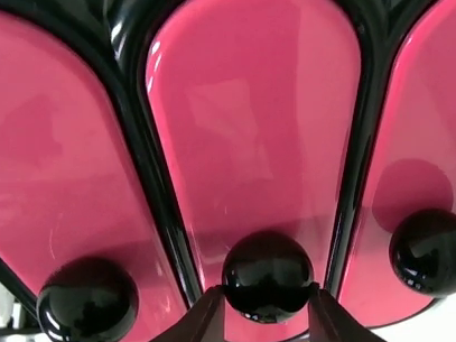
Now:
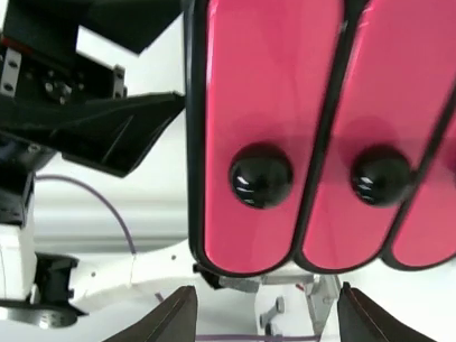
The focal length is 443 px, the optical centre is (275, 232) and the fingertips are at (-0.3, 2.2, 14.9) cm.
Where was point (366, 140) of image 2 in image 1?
[238, 231]
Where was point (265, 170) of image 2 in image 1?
[86, 299]
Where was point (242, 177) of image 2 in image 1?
[51, 315]
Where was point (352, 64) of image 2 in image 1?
[160, 147]
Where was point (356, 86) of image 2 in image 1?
[186, 174]
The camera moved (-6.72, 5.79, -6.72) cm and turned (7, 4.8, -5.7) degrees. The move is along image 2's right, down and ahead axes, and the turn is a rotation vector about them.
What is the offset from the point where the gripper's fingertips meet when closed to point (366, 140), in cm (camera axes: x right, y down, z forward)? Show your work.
In image 1: (238, 231)
Lens distortion: small
Without the rotation = (238, 231) rotated by (-7, -4.8, 5.7) degrees = (197, 280)
Parallax in x = 197 - 366 = -169 px
Pixels from centre = 197 - 275 = -78 px
Depth = (focal length * move right - pixels from centre * move ahead) / parallax = (443 * (-6.72) - (-78) * (-6.72)) / (-169) = (-2976.96 - 524.16) / (-169) = -3501.12 / (-169) = 20.7 cm
Right of the camera = (x - centre x) * depth / focal length = (366 - 275) * 20.7 / 443 = 4.3 cm
Down from the camera = (y - centre y) * depth / focal length = (140 - 232) * 20.7 / 443 = -4.3 cm
Offset = (right, down, depth) - fingertips = (4.3, -4.3, 20.7) - (-0.3, 2.2, 14.9) = (4.6, -6.5, 5.8) cm
Is that point where the fingertips would close? no
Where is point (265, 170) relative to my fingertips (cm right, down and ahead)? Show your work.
In image 1: (86, 299)
Lens distortion: small
Without the rotation = (86, 299) rotated by (-7, -4.8, 5.7) degrees = (26, 337)
Parallax in x = 26 - 265 = -239 px
Pixels from centre = 26 - 275 = -249 px
Depth = (focal length * move right - pixels from centre * move ahead) / parallax = (443 * (-6.72) - (-249) * (-6.72)) / (-239) = (-2976.96 - 1673.28) / (-239) = -4650.24 / (-239) = 19.5 cm
Right of the camera = (x - centre x) * depth / focal length = (265 - 275) * 19.5 / 443 = -0.4 cm
Down from the camera = (y - centre y) * depth / focal length = (170 - 232) * 19.5 / 443 = -2.7 cm
Offset = (right, down, depth) - fingertips = (-0.4, -2.7, 19.5) - (-0.3, 2.2, 14.9) = (-0.1, -4.9, 4.6) cm
Is that point where the fingertips would close? no
